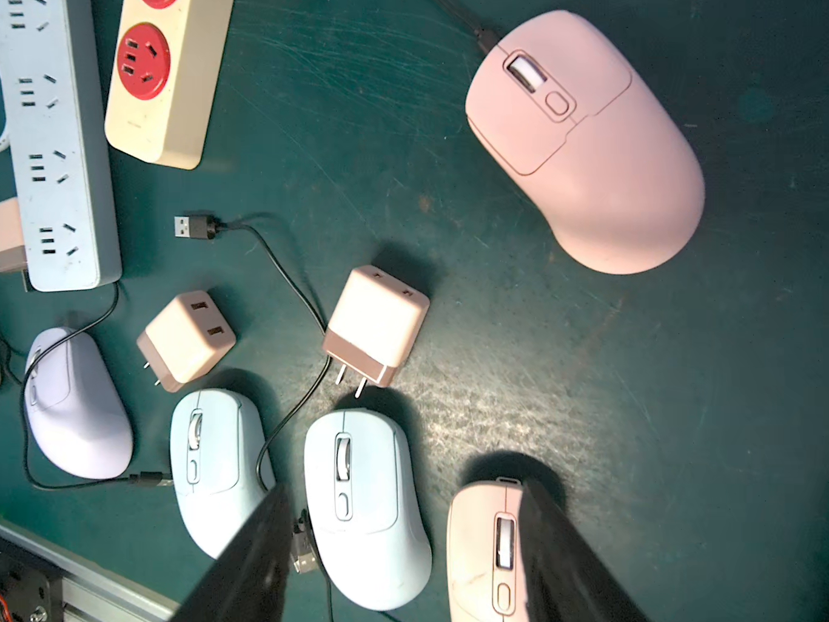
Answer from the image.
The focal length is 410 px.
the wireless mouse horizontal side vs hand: Right.
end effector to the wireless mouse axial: 4 inches.
